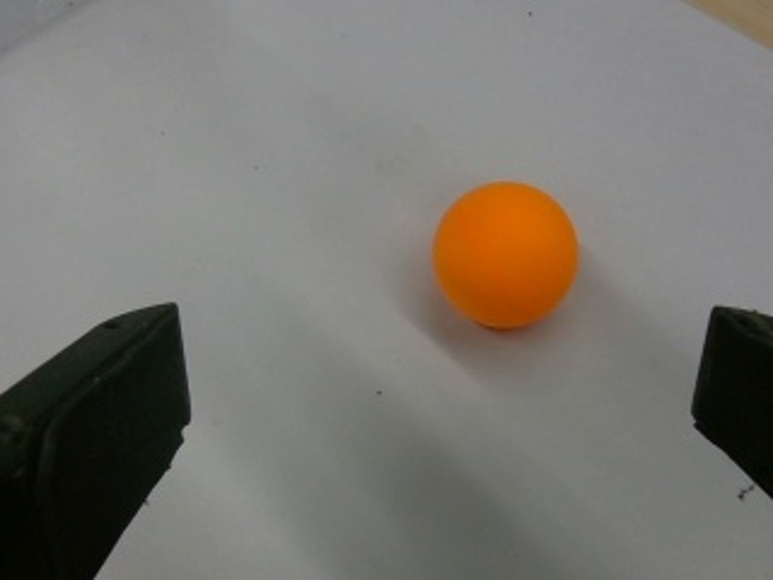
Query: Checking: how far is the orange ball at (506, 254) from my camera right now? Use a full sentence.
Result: From the viewpoint of this photo, the orange ball at (506, 254) is 0.130 m away.
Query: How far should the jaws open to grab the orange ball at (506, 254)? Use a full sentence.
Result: Side to side, the width of the orange ball at (506, 254) is about 0.038 m.
